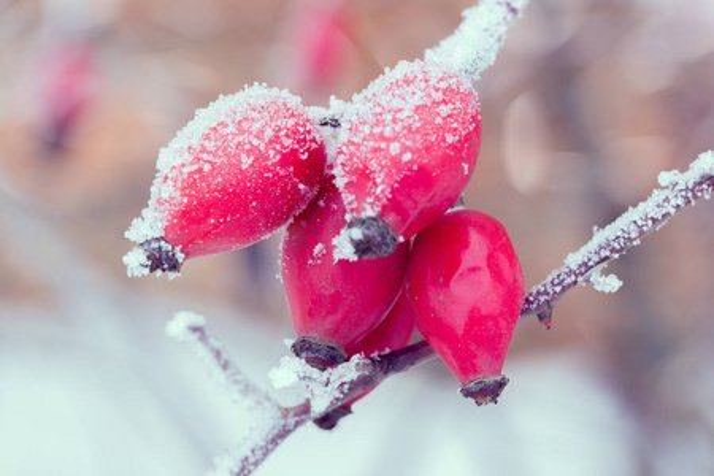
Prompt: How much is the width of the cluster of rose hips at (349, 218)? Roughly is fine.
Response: 0.04 m

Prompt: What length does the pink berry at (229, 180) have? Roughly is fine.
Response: 0.02 m

